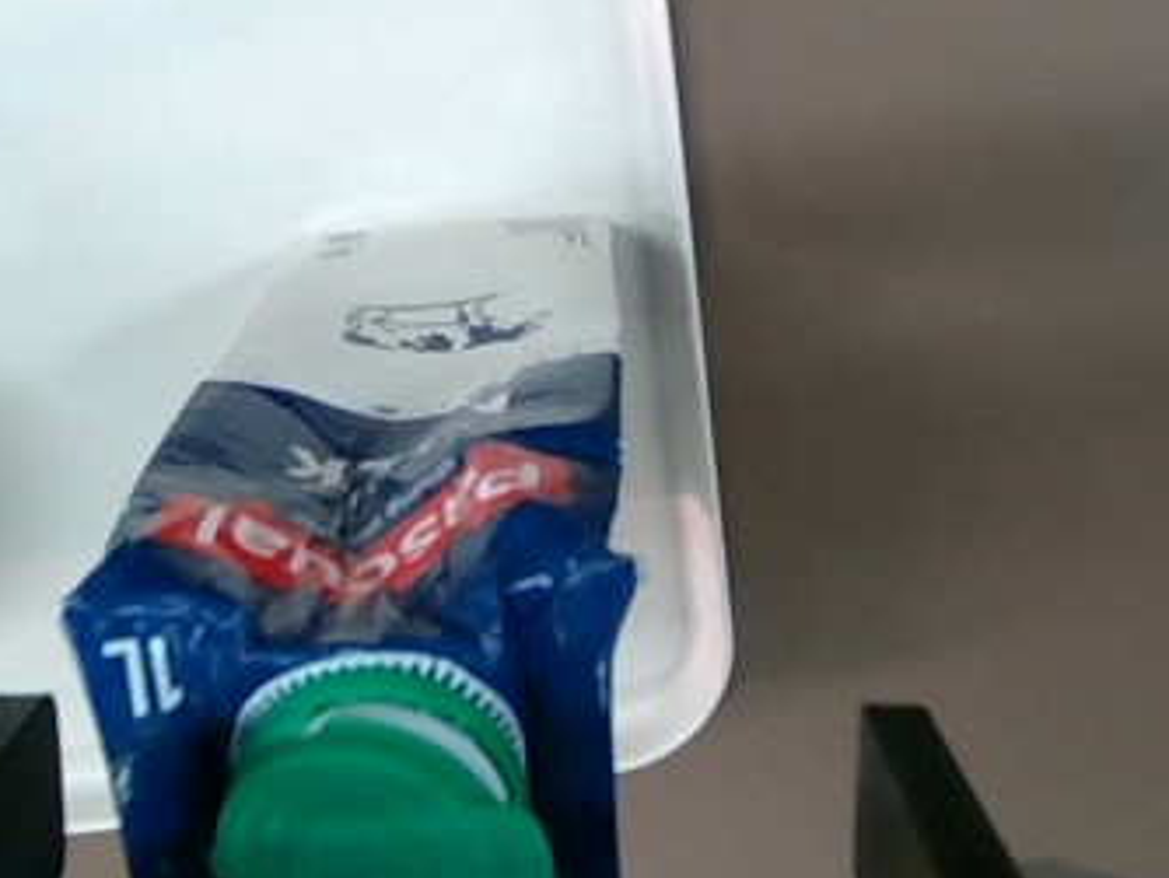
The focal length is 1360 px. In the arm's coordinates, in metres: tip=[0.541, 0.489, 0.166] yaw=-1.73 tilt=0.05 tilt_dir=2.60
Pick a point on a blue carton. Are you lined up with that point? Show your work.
Blue carton: pixel (351, 575)
Going straight down, the gripper lands at: (473, 739)
Error right in the image ≈ -0.012 m
Error up in the image ≈ 0.024 m
Image right, in the arm's axes = (cos(yaw), sin(yaw)) = (cos(-1.73), sin(-1.73)) = (-0.159, -0.987)
Image up, in the arm's axes = (-sin(yaw), cos(yaw)) = (0.987, -0.159)
Move = error right × image right + error up × image up = -0.012 × (-0.159, -0.987) + 0.024 × (0.987, -0.159) = (0.026, 0.008) m
Target = tip + move = (0.541, 0.489) + (0.026, 0.008) = (0.567, 0.497) m
Distance to move = √(0.026² + 0.008²) = 0.027 m
Lined up (within 0.02 m)? 0.027 ≥ 0.02, so no
